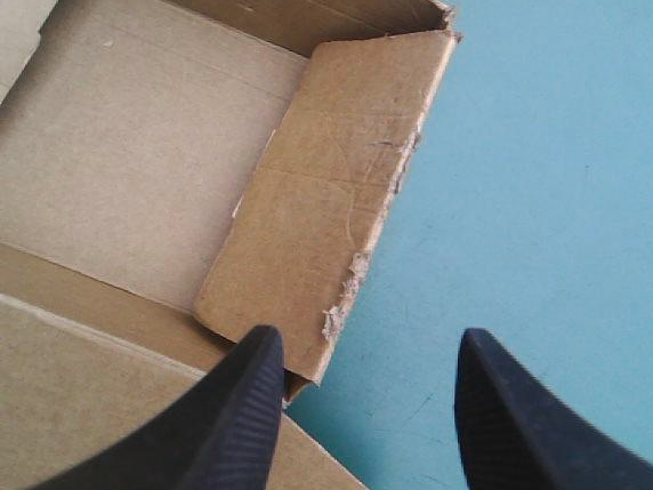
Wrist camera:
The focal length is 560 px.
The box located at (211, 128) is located twenty-six centimetres from the end effector's fingertips.
